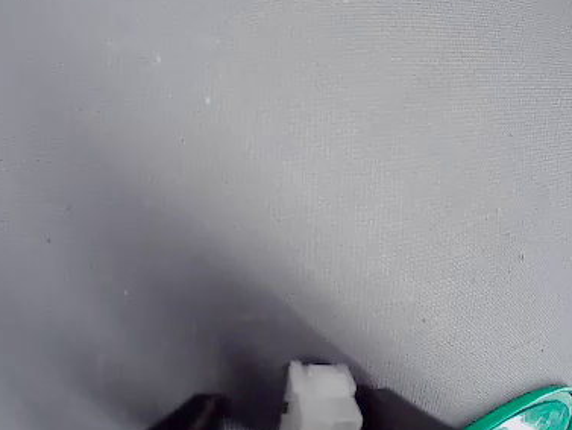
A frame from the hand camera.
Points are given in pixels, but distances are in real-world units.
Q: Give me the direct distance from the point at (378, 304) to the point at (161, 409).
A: Approx. 5.3 cm.
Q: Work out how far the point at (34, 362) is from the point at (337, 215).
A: Approx. 8.4 cm.
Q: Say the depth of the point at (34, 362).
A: Approx. 7.9 cm.
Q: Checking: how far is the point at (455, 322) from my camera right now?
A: Approx. 8.2 cm.
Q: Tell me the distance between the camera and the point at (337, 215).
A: Approx. 8.1 cm.
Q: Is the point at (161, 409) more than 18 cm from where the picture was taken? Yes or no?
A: No.
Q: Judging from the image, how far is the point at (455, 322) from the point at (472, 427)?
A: Approx. 3.5 cm.
